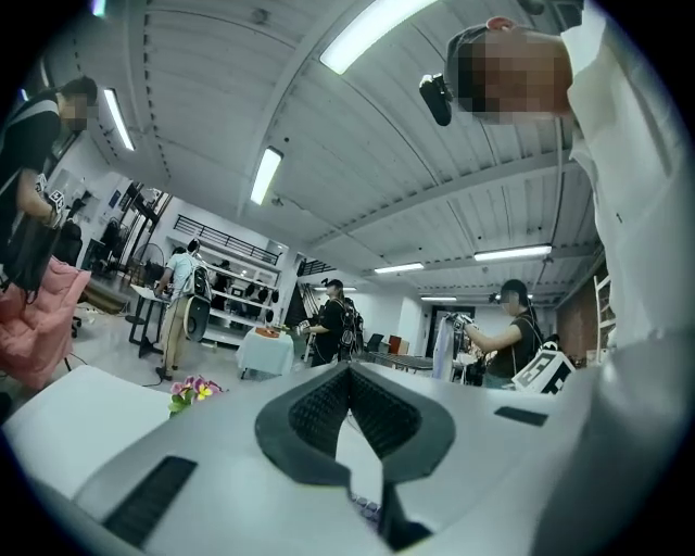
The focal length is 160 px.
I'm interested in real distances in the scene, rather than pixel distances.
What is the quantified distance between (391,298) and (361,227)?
327.3cm

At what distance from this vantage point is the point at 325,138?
1504mm

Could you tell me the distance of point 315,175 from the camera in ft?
6.838

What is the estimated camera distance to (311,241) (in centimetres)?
428.2

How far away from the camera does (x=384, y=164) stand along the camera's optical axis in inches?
66.96

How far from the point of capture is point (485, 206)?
69.73 inches

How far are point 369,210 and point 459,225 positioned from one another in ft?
4.950

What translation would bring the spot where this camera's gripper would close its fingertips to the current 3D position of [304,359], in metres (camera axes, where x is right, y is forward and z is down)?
(-1.012, 3.463, 1.837)

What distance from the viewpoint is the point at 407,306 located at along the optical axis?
521.9cm

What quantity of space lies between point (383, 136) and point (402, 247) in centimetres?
237.5

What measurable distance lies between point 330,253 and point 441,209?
321.0 cm

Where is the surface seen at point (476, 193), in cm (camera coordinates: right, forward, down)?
(166.4, 164.8, -111.5)

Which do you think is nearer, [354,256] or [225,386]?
[225,386]

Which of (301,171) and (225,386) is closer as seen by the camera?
(225,386)

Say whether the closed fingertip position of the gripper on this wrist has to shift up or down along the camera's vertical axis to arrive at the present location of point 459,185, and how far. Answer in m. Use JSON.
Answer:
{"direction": "up", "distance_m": 1.156}

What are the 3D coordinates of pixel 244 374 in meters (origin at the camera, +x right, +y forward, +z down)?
(-1.530, 2.019, 1.411)

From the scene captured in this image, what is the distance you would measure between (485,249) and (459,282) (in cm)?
212.3

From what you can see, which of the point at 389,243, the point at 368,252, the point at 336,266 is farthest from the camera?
the point at 336,266

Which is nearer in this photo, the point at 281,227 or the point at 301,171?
the point at 301,171

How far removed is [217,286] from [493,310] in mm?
8344

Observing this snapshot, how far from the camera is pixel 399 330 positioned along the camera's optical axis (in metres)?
4.962

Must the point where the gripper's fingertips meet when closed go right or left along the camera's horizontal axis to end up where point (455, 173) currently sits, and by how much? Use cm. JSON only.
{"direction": "right", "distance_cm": 125.7}

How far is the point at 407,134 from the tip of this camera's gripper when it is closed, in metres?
2.005

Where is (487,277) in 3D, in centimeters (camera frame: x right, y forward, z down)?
(376.6, 363.2, -6.9)

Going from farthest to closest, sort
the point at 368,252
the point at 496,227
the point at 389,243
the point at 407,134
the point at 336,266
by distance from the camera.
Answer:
the point at 336,266 → the point at 368,252 → the point at 389,243 → the point at 496,227 → the point at 407,134

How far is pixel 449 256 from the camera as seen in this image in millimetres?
3298

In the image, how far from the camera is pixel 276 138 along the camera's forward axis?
154.3 cm
